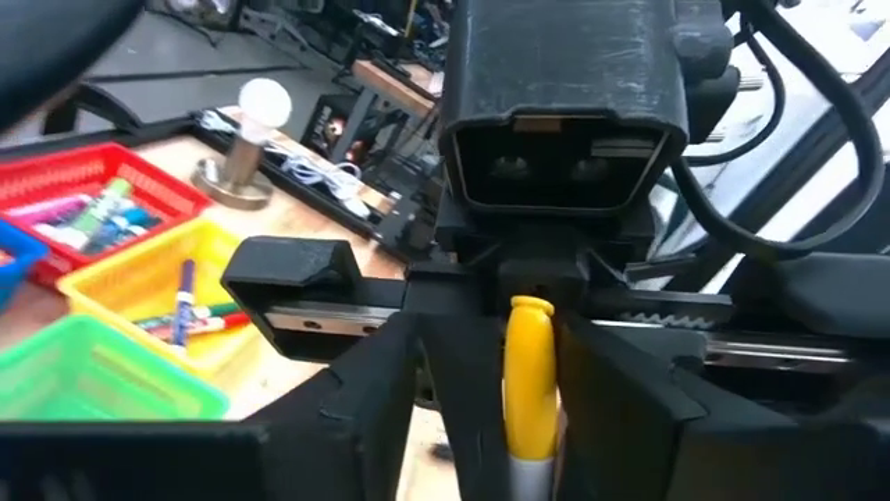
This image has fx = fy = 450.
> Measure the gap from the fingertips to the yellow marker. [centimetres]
~1.6 centimetres
